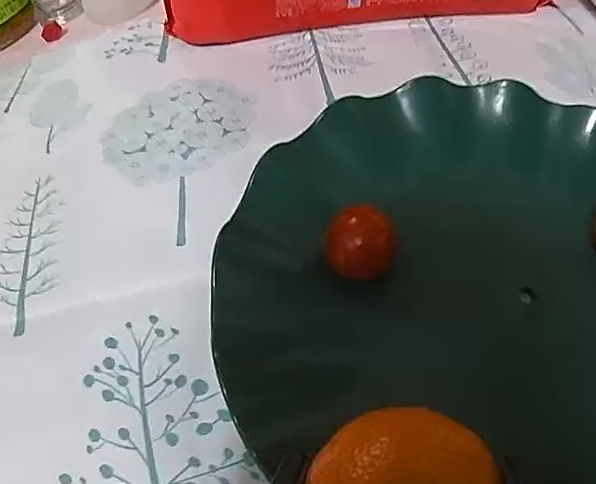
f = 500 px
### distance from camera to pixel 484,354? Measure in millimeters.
172

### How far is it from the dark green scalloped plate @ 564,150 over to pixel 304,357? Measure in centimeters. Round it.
17

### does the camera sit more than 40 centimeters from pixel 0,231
No.

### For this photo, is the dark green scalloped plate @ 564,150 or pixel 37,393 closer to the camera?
pixel 37,393

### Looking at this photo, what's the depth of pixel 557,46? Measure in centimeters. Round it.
32

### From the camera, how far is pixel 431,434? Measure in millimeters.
94

